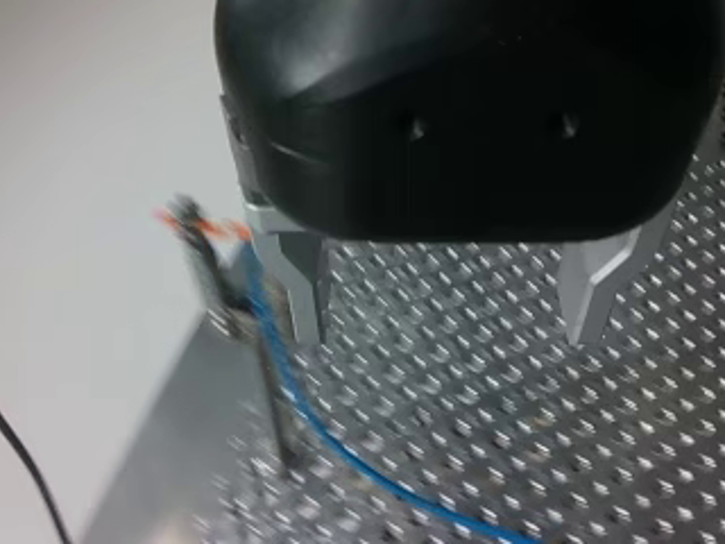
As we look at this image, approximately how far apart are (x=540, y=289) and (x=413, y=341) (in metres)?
0.09

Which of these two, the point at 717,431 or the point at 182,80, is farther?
the point at 182,80

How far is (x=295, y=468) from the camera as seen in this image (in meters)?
0.33

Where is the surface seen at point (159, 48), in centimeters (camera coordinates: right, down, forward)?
(-16.4, -18.1, 57.8)

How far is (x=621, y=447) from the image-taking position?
1.114 feet

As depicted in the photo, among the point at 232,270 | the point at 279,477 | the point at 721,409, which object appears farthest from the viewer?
the point at 232,270

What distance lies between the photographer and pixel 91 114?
0.52 m

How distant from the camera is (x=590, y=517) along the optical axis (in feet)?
1.04

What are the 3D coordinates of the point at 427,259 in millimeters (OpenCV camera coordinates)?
(39, -7, 412)

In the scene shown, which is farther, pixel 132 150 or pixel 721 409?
pixel 132 150

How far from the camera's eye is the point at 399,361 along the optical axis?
0.37m

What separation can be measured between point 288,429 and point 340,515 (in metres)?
0.05

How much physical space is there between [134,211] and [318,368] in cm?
18.1

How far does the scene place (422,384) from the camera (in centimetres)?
36.0

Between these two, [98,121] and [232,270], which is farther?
[98,121]

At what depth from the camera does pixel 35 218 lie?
452 mm

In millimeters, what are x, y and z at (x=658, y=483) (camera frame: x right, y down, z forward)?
(145, 104, 329)

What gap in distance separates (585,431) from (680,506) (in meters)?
0.06

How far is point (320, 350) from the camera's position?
0.37m

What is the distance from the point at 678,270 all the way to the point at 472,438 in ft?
0.57

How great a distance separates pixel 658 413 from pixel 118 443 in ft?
0.91

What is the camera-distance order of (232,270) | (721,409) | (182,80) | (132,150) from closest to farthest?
1. (721,409)
2. (232,270)
3. (132,150)
4. (182,80)

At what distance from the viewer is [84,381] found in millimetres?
374
